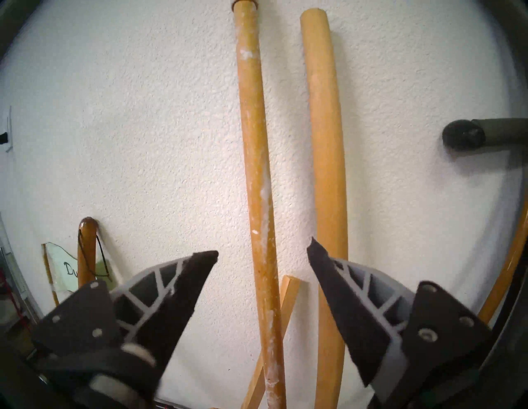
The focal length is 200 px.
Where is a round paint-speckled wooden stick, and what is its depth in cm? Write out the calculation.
Position in the image: (248, 53)
Opposite edges: (248, 205), (272, 203)
Size in pixels = sqrt((272 - 248)^2 + (205 - 203)^2) = 24 px
Actual size ≈ 2.1 cm
Depth = focal length * actual size / size in pixels = 200 * 2.1 / 24 = 17.5 cm
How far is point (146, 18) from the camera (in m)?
0.217
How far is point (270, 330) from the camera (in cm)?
18.0
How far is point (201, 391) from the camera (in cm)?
43.2
